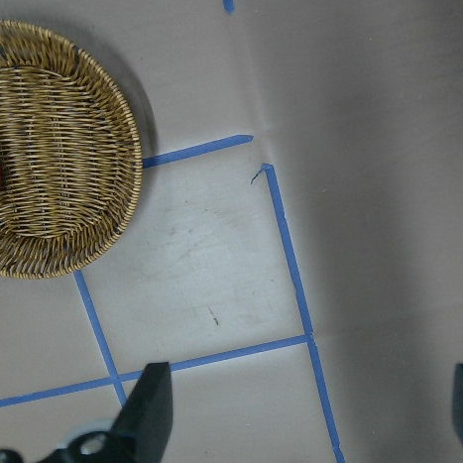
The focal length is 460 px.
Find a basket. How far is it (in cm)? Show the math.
Position in the image: (29, 96)
Edges: (43, 28), (43, 277)
Span in the image = 277 - 28 = 249 px
True span ≈ 24.4 cm
Distance from the camera = focal length · true span / span in the image = 460 · 24.4 / 249 = 45.1 cm
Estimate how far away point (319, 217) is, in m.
0.493
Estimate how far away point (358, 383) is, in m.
0.537
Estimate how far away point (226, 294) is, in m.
0.514
